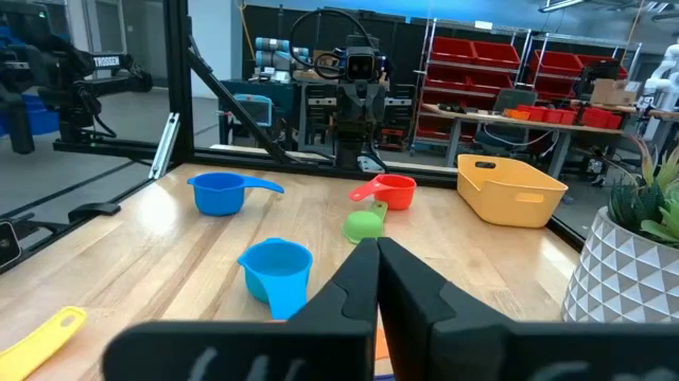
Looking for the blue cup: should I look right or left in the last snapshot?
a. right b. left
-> b
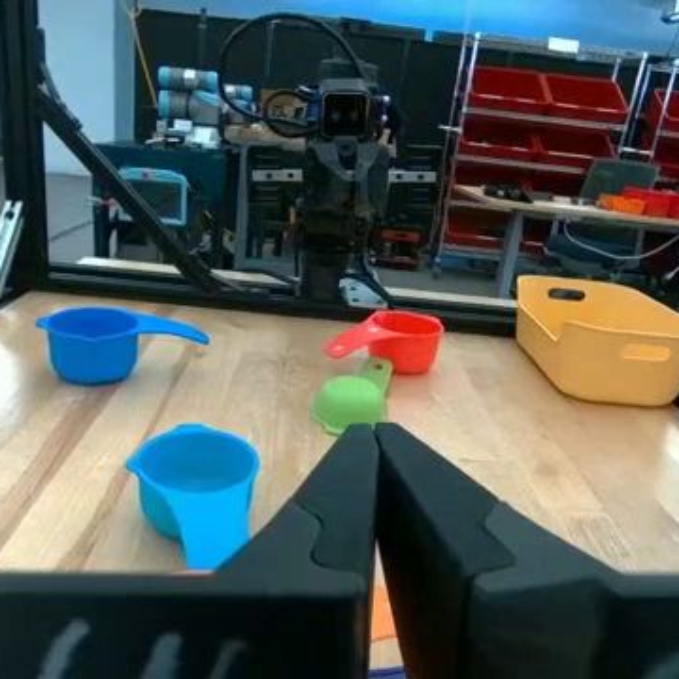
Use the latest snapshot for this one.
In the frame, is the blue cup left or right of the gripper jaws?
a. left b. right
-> a
